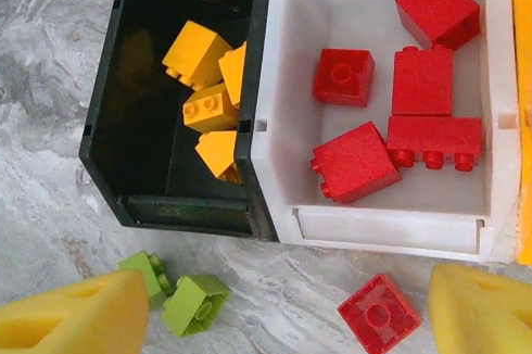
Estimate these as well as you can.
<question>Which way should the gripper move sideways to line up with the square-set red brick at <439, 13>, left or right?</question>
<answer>right</answer>
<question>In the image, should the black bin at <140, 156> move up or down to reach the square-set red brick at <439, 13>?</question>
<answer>up</answer>
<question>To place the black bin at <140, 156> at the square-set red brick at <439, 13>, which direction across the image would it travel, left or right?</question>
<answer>right</answer>
